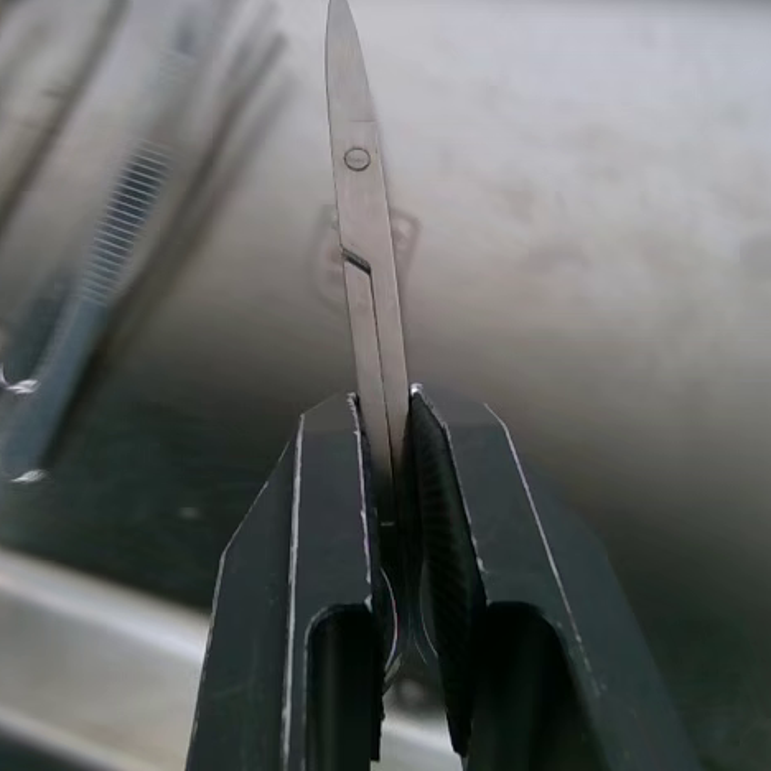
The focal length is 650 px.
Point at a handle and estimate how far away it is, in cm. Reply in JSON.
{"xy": [38, 417], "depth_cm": 12.6}
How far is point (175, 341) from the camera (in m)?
0.130
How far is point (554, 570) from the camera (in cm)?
6.2
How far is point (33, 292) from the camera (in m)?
0.140
